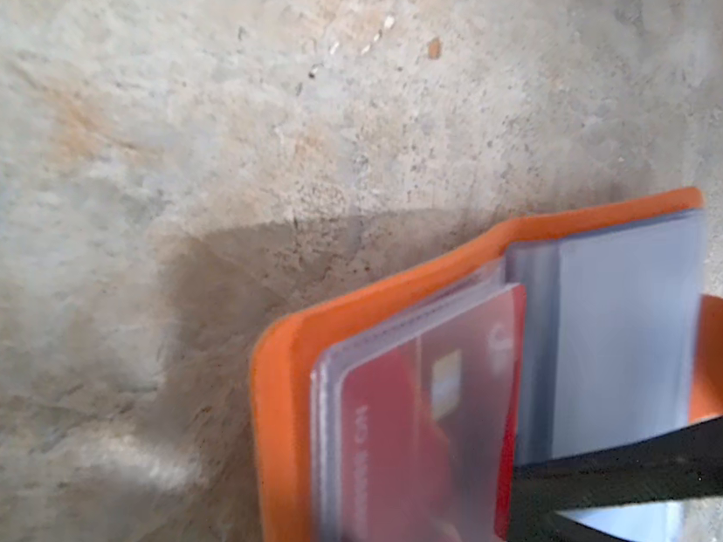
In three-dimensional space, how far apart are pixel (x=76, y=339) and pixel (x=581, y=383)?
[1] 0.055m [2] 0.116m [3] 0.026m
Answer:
[2] 0.116m
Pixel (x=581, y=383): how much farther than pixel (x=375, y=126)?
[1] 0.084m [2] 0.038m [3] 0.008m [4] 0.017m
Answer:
[2] 0.038m
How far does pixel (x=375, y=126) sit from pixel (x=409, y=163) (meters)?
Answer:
0.011m
